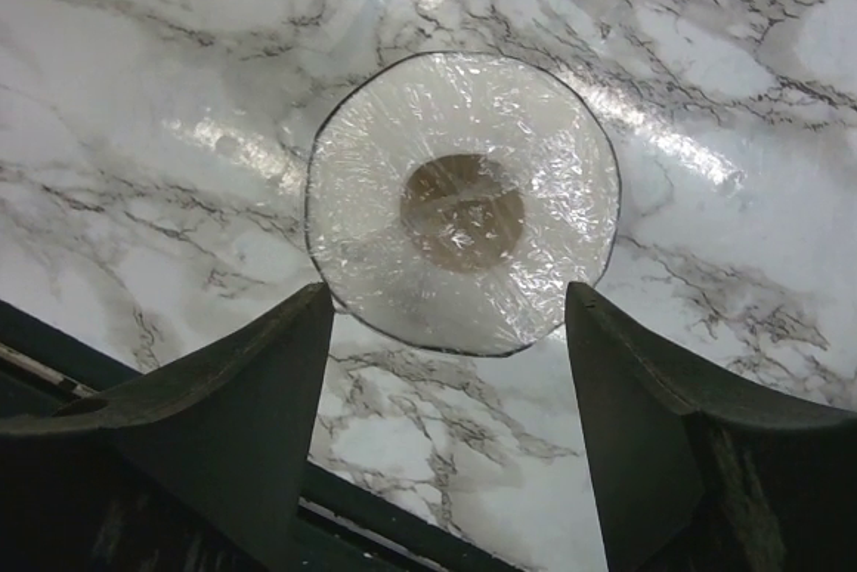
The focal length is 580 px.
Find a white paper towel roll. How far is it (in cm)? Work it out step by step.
Location: (463, 176)
Opposite edges: (309, 180), (614, 223)
Size in the image = sqrt((614 - 309)**2 + (223 - 180)**2) = 308 px
Physical size ~ 9.4 cm
Distance = focal length * physical size / size in the image = 580 * 9.4 / 308 = 17.7 cm
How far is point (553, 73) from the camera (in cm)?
27.3
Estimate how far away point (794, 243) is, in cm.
29.7
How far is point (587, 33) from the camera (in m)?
0.270
